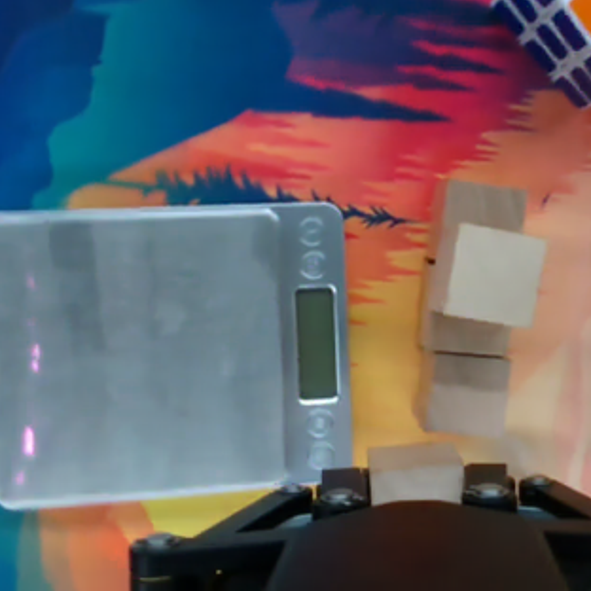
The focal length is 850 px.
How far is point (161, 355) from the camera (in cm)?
30.7
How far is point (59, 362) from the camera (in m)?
0.302
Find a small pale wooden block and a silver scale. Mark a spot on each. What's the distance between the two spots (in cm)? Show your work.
Small pale wooden block: pixel (491, 260), depth ≈ 27.9 cm
Silver scale: pixel (167, 353), depth ≈ 30.7 cm
Difference in the image plane ≈ 11.9 cm
Depth difference = 30.7 - 27.9 = 2.8 cm
Total distance = √(difference in the image plane² + depth difference²) = √(11.9² + 2.8²) = 12.2 cm
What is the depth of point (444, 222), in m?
0.306
